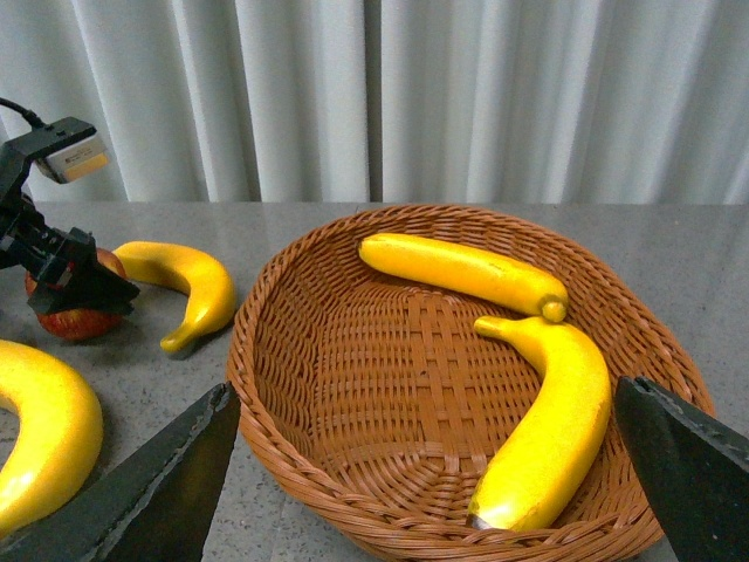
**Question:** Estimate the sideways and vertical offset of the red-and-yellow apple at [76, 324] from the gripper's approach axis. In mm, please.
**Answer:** You'd move 236 mm left and 131 mm down.

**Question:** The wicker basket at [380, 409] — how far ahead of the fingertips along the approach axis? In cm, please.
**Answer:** About 14.0 cm.

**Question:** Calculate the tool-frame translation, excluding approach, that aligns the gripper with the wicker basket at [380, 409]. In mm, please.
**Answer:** Move the gripper 5 mm left and 144 mm down.

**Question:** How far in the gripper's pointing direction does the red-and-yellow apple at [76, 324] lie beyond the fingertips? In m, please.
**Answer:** Something like 0.213 m.

